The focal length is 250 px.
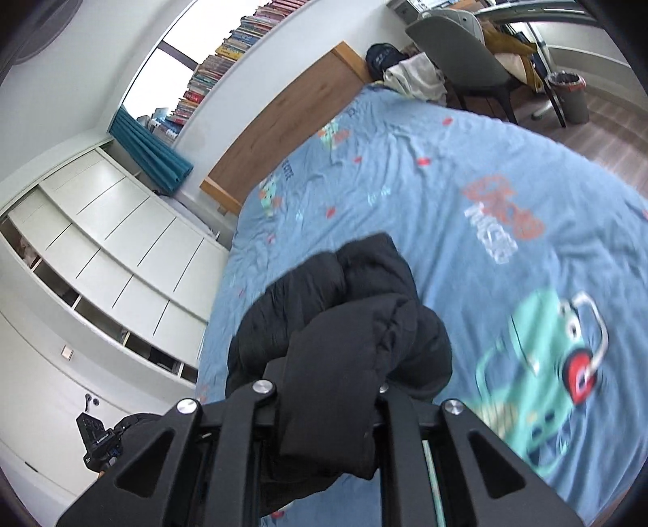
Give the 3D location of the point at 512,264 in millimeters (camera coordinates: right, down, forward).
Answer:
(281, -12, 284)

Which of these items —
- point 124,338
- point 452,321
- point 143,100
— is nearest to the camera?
point 452,321

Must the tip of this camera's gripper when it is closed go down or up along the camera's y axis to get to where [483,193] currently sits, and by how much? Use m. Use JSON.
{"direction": "up", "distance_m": 0.190}

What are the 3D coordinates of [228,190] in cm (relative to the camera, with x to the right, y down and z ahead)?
(-75.1, -67.4, 185.5)

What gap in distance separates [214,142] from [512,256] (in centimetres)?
200.5

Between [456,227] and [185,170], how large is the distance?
197.7cm

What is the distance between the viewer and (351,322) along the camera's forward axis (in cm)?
10.4

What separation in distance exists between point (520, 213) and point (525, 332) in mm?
208

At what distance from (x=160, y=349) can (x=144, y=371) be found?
172mm

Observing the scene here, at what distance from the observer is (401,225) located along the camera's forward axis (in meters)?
0.54

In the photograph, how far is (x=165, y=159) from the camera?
5.196ft

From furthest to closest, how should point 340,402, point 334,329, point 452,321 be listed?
point 452,321
point 334,329
point 340,402

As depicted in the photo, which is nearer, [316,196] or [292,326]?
[292,326]

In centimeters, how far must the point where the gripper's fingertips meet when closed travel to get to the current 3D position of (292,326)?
25.1

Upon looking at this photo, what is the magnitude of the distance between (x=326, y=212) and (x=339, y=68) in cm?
122.6

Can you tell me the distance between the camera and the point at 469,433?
53 mm

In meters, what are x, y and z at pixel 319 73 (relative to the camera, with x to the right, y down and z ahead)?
(-0.009, -1.347, 1.283)

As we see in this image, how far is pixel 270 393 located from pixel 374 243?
15.67 inches

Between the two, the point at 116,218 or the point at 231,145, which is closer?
the point at 116,218

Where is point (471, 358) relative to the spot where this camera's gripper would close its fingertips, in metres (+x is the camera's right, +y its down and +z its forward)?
(0.196, 0.075, 0.139)

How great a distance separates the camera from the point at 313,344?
96 mm

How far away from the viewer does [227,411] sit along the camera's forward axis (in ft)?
0.23

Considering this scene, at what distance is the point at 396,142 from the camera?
2.626 feet

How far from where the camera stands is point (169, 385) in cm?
114.2

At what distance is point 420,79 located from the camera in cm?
101.7

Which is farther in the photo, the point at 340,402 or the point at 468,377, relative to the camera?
the point at 468,377

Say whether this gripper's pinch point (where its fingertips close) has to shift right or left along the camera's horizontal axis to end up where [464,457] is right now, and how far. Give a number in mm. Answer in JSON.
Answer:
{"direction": "right", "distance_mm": 37}
